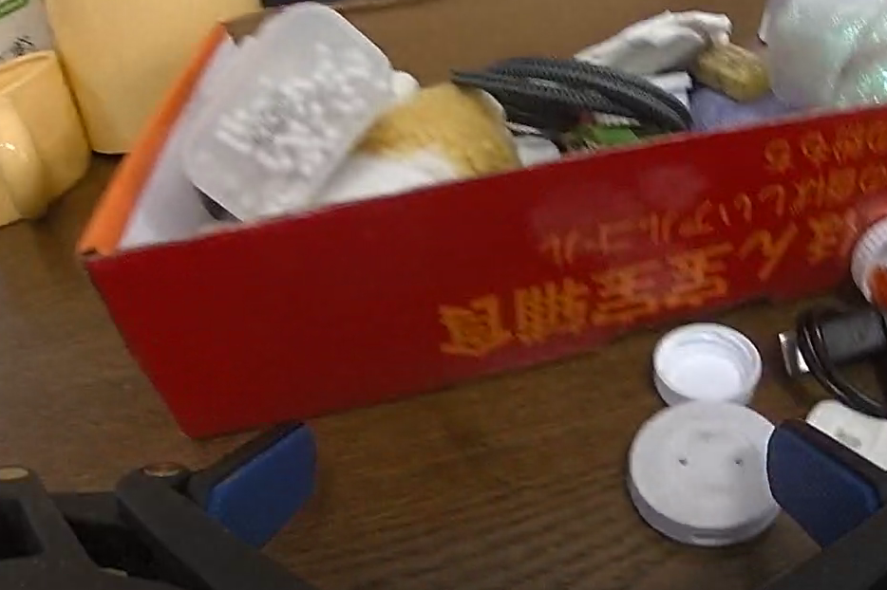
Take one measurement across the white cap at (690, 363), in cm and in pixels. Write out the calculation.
Real size ≈ 3.2 cm
Edges: (651, 364), (762, 363)
Size in the image = √((762 - 651)² + (364 - 363)²) = 111 px
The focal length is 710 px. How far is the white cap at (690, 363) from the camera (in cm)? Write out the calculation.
Depth = focal length × real size / size in the image = 710 × 3.2 / 111 = 20.5 cm
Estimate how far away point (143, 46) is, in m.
0.348
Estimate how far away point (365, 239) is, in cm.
16.7
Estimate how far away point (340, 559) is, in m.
0.161
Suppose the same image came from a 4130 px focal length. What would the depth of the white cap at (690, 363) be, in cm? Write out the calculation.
Depth = focal length × real size / size in the image = 4130 × 3.2 / 111 = 119.1 cm
